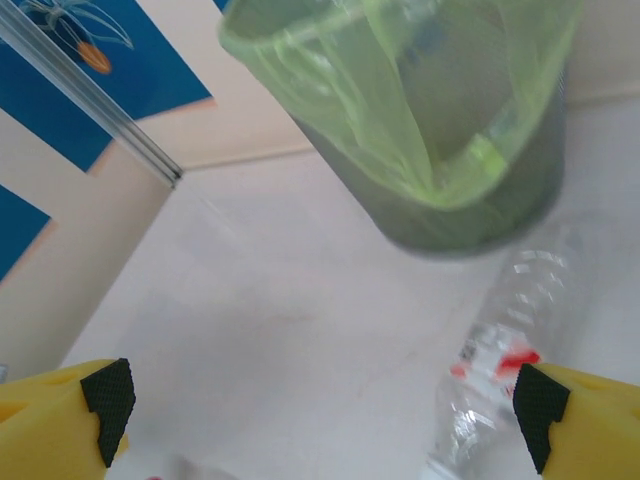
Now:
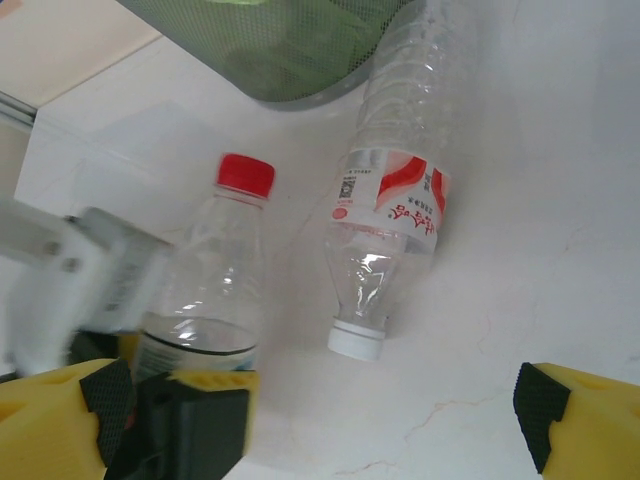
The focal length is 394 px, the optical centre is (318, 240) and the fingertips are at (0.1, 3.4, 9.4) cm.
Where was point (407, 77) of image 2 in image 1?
[537, 282]
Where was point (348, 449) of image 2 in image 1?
out of view
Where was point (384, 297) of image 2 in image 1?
[477, 456]
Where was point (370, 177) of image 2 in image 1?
[491, 352]
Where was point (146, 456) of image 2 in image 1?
out of view
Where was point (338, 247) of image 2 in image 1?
[449, 398]
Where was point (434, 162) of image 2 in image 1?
[546, 356]
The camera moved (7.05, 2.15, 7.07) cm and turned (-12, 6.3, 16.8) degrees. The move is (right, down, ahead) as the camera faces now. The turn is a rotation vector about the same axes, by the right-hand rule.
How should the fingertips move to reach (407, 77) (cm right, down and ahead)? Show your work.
Same point in image 1: (537, 282)
Lens distortion: small
Corrected for the turn = (537, 282) rotated by (12, -6.3, -16.8) degrees = (478, 144)
Shift in x = 478 - 407 = 71 px
Pixels from centre = 478 - 318 = 160 px
Depth = (focal length * move right - pixels from centre * move ahead) / shift = (394 * 7.05 - 160 * 7.07) / 71 = (2777.7 - 1131.2) / 71 = 1646.5 / 71 = 23.2 cm
Right of the camera = (x - centre x) * depth / focal length = (407 - 318) * 23.2 / 394 = 5.2 cm
Down from the camera = (y - centre y) * depth / focal length = (77 - 240) * 23.2 / 394 = -9.6 cm
From the fingertips = (right, down, depth) - fingertips = (5.2, -9.6, 23.2) - (0.1, 3.4, 9.4) = (5.1, -13.0, 13.8) cm
Between the fingers? no
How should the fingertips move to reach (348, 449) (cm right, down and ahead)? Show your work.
Same point in image 1: out of view, so can't triangulate
Depth: about 25.2 cm
Right of the camera: about 2.0 cm
Down from the camera: about 13.5 cm
From the fingertips = (right, down, depth) - fingertips = (2.0, 13.5, 25.2) - (0.1, 3.4, 9.4) = (1.9, 10.1, 15.8) cm
Between the fingers? no
